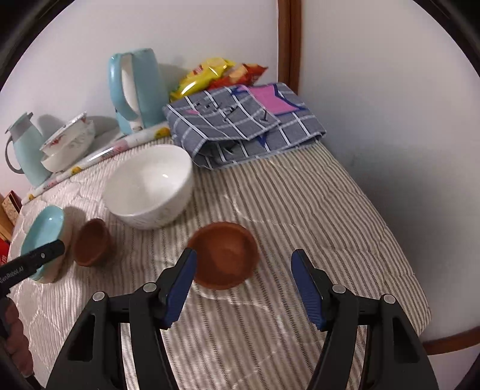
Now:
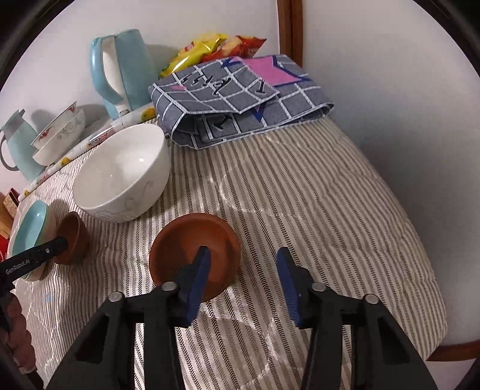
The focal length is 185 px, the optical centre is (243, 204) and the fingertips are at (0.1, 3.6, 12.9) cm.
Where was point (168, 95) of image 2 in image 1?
[186, 119]
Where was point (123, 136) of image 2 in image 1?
[148, 154]
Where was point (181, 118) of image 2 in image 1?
[202, 143]
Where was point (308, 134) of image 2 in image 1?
[304, 158]
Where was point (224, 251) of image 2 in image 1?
[243, 252]
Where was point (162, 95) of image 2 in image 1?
[180, 118]
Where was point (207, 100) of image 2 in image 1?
[219, 126]
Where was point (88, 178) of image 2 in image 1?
[117, 189]
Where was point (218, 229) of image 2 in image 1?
[240, 235]
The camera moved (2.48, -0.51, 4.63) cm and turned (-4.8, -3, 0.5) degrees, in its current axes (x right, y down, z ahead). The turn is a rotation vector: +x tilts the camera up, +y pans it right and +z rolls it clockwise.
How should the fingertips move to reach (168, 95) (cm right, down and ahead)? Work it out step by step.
Same point in image 1: (186, 119)
Lens distortion: too large to triangulate
Depth by eye ~ 20.7 cm
Right of the camera ~ -10.3 cm
Down from the camera ~ -15.0 cm
From the fingertips = (right, down, depth) - fingertips = (-10.3, -15.0, 20.7) - (0.1, 3.6, 12.9) = (-10.4, -18.6, 7.8) cm
Between the fingers? no
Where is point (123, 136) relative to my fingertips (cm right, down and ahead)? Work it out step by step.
Same point in image 1: (148, 154)
Lens distortion: too large to triangulate
Depth by eye ~ 18.3 cm
Right of the camera ~ -15.0 cm
Down from the camera ~ -8.4 cm
From the fingertips = (right, down, depth) - fingertips = (-15.0, -8.4, 18.3) - (0.1, 3.6, 12.9) = (-15.1, -12.0, 5.4) cm
Between the fingers? no
